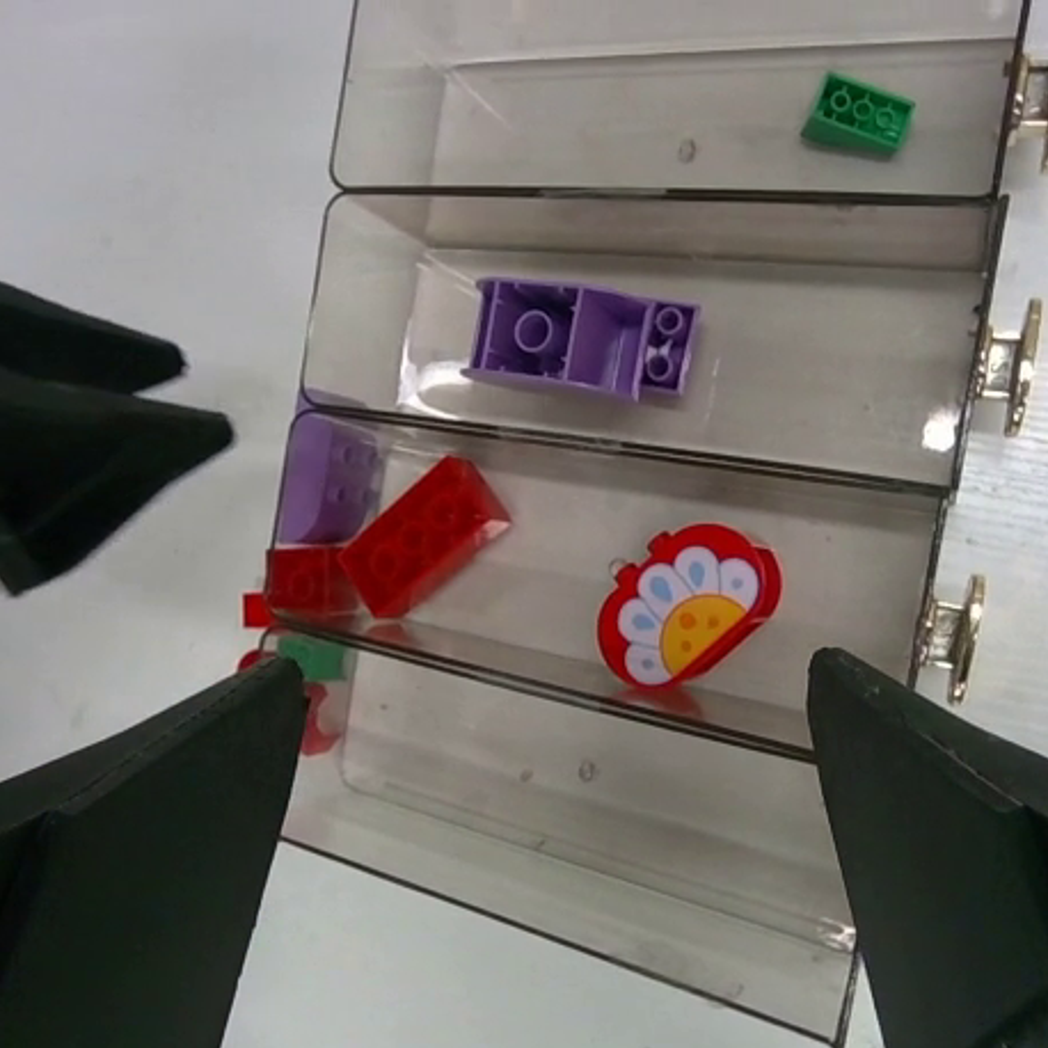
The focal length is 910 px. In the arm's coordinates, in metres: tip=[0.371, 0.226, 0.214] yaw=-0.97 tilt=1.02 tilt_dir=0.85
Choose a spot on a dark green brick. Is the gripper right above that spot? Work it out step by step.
Dark green brick: pixel (856, 110)
Going straight down, the gripper lands at: (774, 654)
Gap right in the image ≈ 0.039 m
Gap up in the image ≈ 0.183 m
Image right, in the arm's axes = (cos(yaw), sin(yaw)) = (cos(-0.97), sin(-0.97)) = (0.565, -0.825)
Image up, in the arm's axes = (-sin(yaw), cos(yaw)) = (0.825, 0.565)
Move = gap right · image right + gap up · image up = 0.039 · (0.565, -0.825) + 0.183 · (0.825, 0.565) = (0.173, 0.071) m
Target = tip + move = (0.371, 0.226) + (0.173, 0.071) = (0.544, 0.297) m
Distance to move = √(0.173² + 0.071²) = 0.187 m
Lined up (within 0.02 m)? 0.187 ≥ 0.02, so no
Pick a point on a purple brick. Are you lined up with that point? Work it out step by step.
Purple brick: pixel (582, 337)
Going straight down, the gripper lands at: (774, 654)
Gap right in the image ≈ -0.043 m
Gap up in the image ≈ 0.100 m
Image right, in the arm's axes = (cos(yaw), sin(yaw)) = (cos(-0.97), sin(-0.97)) = (0.565, -0.825)
Image up, in the arm's axes = (-sin(yaw), cos(yaw)) = (0.825, 0.565)
Move = gap right · image right + gap up · image up = -0.043 · (0.565, -0.825) + 0.100 · (0.825, 0.565) = (0.058, 0.092) m
Target = tip + move = (0.371, 0.226) + (0.058, 0.092) = (0.429, 0.318) m
Distance to move = √(0.058² + 0.092²) = 0.109 m
Lined up (within 0.02 m)? 0.109 ≥ 0.02, so no
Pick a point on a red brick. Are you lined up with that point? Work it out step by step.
Red brick: pixel (426, 534)
Going straight down, the gripper lands at: (774, 654)
Gap right in the image ≈ -0.127 m
Gap up in the image ≈ 0.047 m
Image right, in the arm's axes = (cos(yaw), sin(yaw)) = (cos(-0.97), sin(-0.97)) = (0.565, -0.825)
Image up, in the arm's axes = (-sin(yaw), cos(yaw)) = (0.825, 0.565)
Move = gap right · image right + gap up · image up = -0.127 · (0.565, -0.825) + 0.047 · (0.825, 0.565) = (-0.033, 0.131) m
Target = tip + move = (0.371, 0.226) + (-0.033, 0.131) = (0.338, 0.357) m
Distance to move = √((-0.033)² + 0.131²) = 0.135 m
Lined up (within 0.02 m)? 0.135 ≥ 0.02, so no
